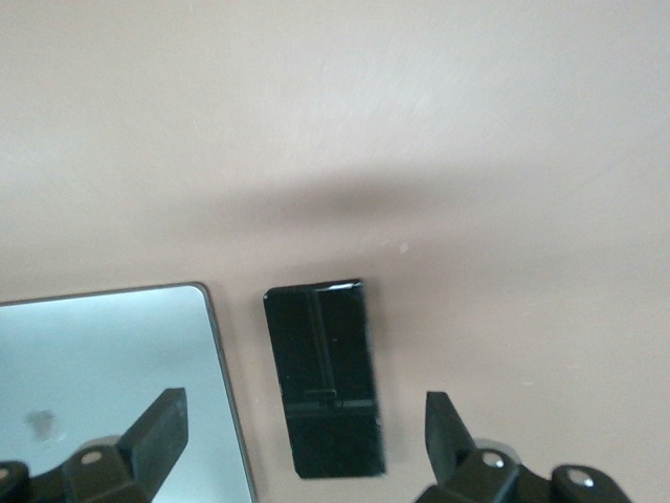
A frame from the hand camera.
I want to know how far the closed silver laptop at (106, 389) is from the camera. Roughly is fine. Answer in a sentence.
From the lens, the closed silver laptop at (106, 389) is about 32 cm away.
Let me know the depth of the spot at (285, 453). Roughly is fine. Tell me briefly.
The depth of the spot at (285, 453) is 33 cm.
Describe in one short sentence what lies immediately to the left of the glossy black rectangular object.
A flat silver device with a rounded corner, which looks like a closed laptop, lies to its left.
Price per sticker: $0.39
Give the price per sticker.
$0.39
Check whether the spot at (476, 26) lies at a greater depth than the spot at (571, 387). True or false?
false
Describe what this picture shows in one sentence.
A glossy black phone-like object and part of a flat silver device lie on a pale, slightly shiny surface, with two black gripper fingers at the bottom of the view.
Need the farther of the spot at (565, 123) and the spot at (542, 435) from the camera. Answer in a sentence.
Of the two, the spot at (565, 123) and the spot at (542, 435), the farther is the spot at (542, 435).
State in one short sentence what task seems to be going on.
A gripper seems to be positioned to pick up one of the items lying on the pale surface.
